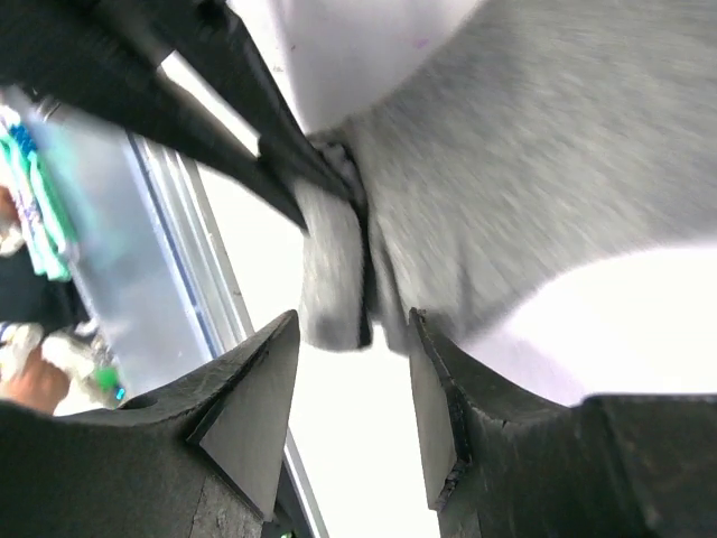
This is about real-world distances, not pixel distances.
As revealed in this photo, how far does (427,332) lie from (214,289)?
0.775 feet

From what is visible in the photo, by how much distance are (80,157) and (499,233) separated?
18.39 inches

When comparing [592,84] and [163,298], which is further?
[163,298]

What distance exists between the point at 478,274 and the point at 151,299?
0.38 metres

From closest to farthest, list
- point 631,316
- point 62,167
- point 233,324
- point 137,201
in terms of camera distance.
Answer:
point 631,316 < point 233,324 < point 137,201 < point 62,167

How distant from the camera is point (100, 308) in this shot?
636 mm

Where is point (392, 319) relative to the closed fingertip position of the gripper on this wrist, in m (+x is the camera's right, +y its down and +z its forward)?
(0.015, 0.002, 0.023)

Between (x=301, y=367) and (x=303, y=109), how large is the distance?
152 mm

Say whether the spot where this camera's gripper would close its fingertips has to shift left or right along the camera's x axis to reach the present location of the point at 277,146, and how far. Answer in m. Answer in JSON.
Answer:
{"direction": "left", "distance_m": 0.022}

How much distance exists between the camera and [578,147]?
0.12 metres

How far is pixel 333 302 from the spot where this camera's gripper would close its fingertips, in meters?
0.01

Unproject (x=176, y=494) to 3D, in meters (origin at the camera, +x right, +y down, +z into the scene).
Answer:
(-0.027, 0.032, 0.061)

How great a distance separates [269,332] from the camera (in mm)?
122

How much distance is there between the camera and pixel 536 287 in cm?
13.9

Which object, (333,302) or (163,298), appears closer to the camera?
(333,302)

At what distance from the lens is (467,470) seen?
2.50 inches

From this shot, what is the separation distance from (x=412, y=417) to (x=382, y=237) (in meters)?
0.09

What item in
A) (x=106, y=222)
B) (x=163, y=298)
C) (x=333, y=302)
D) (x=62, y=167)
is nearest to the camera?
(x=333, y=302)

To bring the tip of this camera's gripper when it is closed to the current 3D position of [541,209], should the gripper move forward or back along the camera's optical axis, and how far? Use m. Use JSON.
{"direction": "back", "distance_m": 0.020}

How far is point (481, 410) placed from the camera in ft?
0.22

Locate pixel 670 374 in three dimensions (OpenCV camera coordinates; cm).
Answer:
(8.3, 3.0, 11.9)

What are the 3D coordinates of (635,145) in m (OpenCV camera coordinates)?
(0.066, -0.030, 0.107)

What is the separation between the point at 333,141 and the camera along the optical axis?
175 millimetres

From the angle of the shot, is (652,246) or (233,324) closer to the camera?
(652,246)

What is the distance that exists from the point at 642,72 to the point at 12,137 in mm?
706

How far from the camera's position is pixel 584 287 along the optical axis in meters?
0.13

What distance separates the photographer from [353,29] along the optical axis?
0.16 meters
